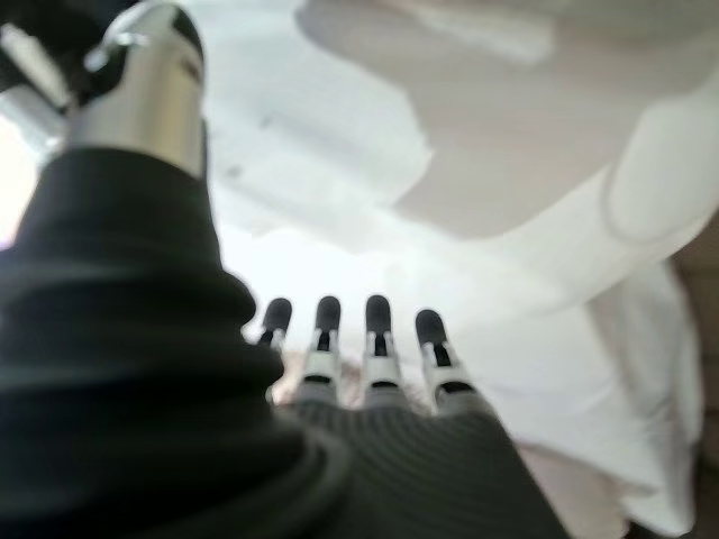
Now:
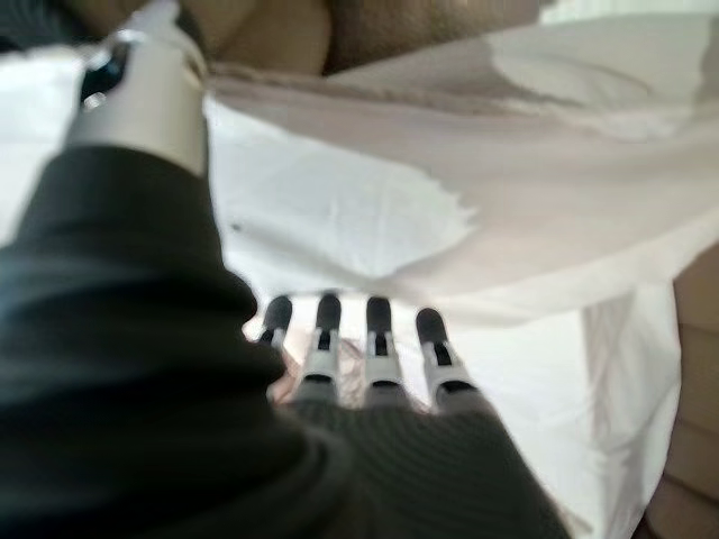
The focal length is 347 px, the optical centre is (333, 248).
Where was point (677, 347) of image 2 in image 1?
[678, 292]
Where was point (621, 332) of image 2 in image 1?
[624, 299]
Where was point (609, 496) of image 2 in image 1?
[661, 456]
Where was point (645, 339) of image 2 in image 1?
[647, 297]
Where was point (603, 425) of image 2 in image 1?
[635, 392]
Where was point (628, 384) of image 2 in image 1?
[645, 345]
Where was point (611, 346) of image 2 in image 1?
[619, 315]
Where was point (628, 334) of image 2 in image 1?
[630, 297]
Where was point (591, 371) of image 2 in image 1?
[608, 346]
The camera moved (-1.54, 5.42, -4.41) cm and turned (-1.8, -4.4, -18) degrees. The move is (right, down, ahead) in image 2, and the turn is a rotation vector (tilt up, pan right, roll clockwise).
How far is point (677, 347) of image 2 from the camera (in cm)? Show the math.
Same point in image 1: (678, 292)
Lens distortion: too large to triangulate
Depth ≈ 49.2 cm
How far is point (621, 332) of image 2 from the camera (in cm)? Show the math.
Same point in image 1: (624, 299)
Lens distortion: too large to triangulate
Depth ≈ 46.8 cm
